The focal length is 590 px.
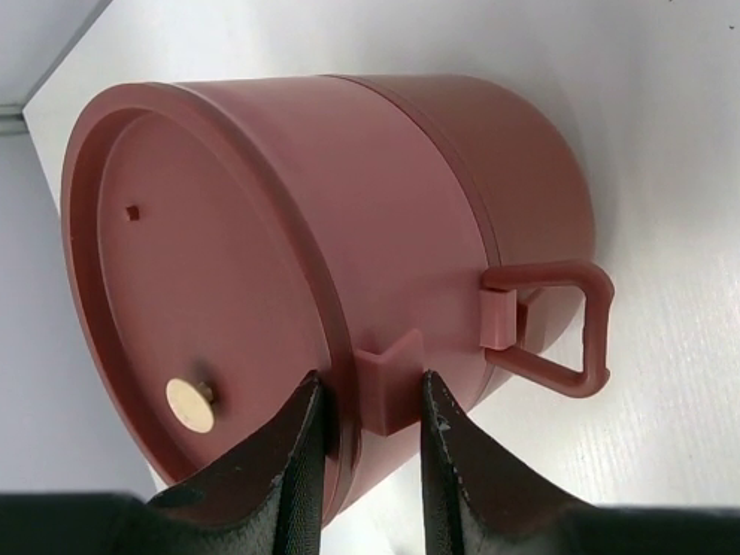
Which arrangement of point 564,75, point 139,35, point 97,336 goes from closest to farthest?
point 97,336 < point 564,75 < point 139,35

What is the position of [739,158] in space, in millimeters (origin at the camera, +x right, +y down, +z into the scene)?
(133, -43, 206)

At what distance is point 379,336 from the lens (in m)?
0.134

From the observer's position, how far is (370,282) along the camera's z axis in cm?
13.4

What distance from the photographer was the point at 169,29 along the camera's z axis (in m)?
0.434

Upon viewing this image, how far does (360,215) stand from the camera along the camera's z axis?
0.138 metres

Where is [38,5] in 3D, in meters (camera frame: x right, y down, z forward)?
(-0.270, -0.221, 0.487)

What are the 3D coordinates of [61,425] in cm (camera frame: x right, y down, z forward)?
(-38.0, 18.3, 72.2)

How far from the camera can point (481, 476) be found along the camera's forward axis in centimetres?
8.1

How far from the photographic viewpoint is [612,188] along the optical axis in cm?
24.1

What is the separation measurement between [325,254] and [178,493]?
65 mm

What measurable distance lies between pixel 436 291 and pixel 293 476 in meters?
0.075

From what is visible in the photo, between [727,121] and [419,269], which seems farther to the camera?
[727,121]

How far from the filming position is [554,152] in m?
0.215

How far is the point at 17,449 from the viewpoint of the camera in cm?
68.7

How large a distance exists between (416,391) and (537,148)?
11.4cm

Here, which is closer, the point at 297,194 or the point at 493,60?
the point at 297,194

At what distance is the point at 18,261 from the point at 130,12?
1.277ft

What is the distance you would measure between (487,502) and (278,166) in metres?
0.086

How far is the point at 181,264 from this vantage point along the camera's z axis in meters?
0.179

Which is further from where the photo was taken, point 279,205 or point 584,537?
point 279,205

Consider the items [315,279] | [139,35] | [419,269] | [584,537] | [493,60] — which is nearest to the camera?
[584,537]

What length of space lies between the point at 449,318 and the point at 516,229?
4.3 centimetres
